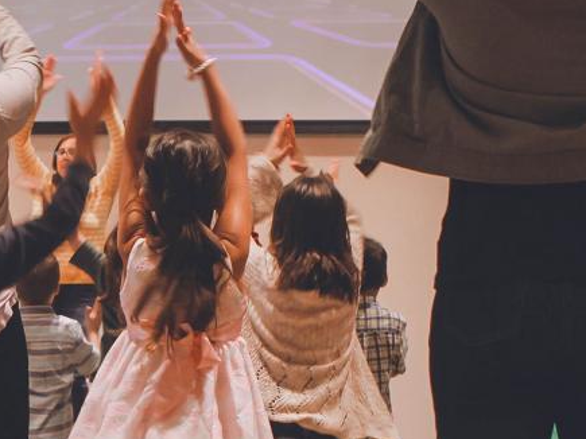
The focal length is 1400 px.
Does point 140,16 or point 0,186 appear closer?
point 0,186

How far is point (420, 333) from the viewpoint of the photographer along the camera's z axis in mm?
7323

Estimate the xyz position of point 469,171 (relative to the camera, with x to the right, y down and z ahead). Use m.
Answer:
(0.19, -0.05, 1.58)

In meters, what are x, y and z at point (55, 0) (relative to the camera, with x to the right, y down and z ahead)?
(-1.24, -1.15, 7.32)

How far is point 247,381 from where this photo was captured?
2907mm

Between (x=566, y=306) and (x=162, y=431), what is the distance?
1422 millimetres

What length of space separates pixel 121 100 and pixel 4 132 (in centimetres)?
472

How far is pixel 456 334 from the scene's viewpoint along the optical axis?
1.55 m

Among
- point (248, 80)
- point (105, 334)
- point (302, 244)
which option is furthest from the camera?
point (248, 80)

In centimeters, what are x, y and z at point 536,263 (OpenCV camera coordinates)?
(26, 5, 154)

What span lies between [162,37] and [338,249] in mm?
1040

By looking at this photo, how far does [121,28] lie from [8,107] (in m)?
4.73

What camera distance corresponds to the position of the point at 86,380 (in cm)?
487

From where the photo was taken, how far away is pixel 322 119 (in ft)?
23.5

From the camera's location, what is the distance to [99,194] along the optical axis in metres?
5.66

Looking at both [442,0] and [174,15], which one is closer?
[442,0]

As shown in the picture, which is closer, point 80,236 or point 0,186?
point 0,186

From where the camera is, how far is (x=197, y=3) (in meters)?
7.24

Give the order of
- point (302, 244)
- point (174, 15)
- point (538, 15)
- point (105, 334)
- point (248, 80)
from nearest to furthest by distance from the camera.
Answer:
point (538, 15) < point (174, 15) < point (302, 244) < point (105, 334) < point (248, 80)

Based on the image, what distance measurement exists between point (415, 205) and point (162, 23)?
4725 mm

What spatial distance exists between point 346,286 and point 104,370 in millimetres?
807

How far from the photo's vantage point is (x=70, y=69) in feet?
23.9

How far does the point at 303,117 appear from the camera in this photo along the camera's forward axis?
715 centimetres
